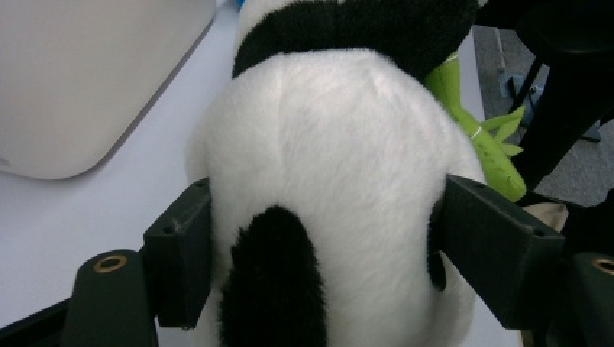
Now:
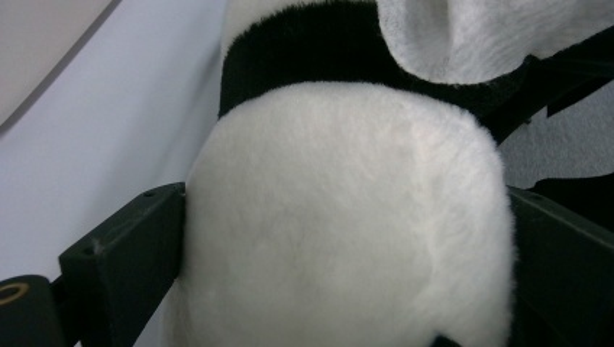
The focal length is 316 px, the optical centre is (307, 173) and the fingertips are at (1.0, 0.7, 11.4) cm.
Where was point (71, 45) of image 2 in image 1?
[150, 97]
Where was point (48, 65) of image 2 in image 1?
[133, 114]
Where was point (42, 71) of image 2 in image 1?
[129, 118]
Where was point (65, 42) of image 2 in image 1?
[146, 95]
